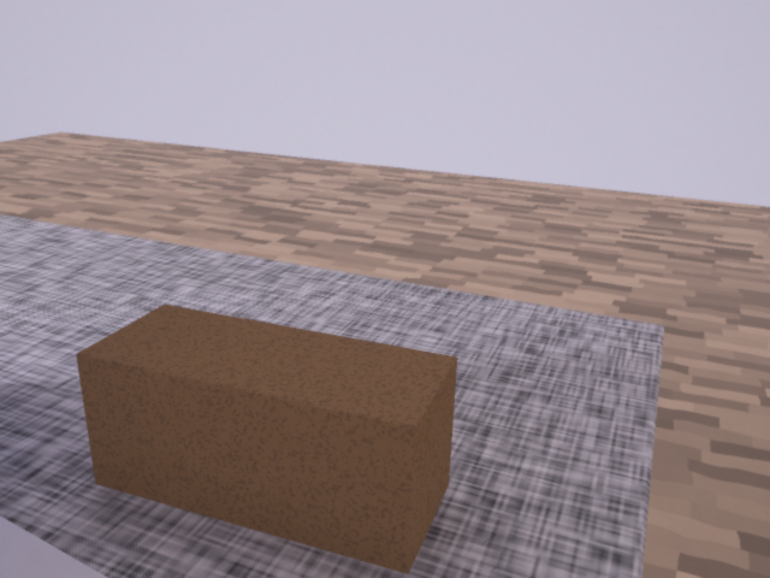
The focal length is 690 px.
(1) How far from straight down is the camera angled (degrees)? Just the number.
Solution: 69
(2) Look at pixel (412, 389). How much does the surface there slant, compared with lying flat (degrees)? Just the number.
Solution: 0
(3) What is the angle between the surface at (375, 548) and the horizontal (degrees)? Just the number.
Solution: 90
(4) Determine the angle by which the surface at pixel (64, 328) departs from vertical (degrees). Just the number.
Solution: 90
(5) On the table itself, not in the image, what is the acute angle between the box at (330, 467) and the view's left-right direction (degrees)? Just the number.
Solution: 20
